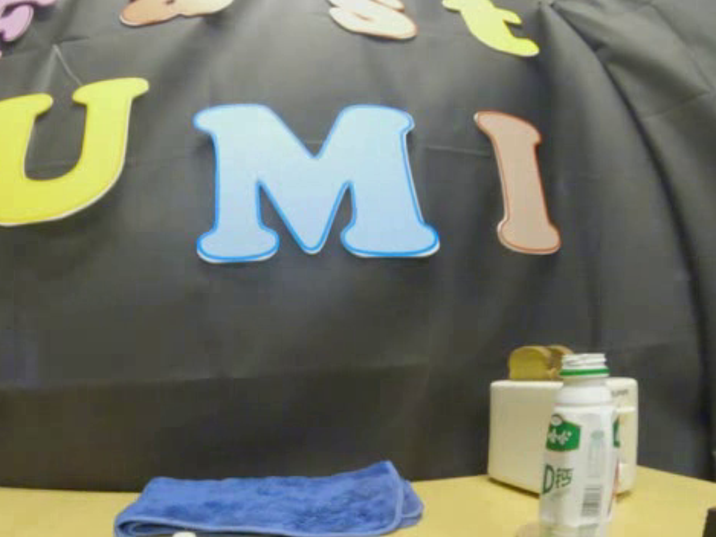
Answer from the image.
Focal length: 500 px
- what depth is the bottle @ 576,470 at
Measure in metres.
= 0.322
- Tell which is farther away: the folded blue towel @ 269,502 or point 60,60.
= point 60,60
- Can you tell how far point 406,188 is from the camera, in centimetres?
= 82.6
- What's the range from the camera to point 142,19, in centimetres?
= 88.4
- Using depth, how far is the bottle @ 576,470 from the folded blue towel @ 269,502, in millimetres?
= 334
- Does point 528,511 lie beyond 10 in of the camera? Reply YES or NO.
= YES
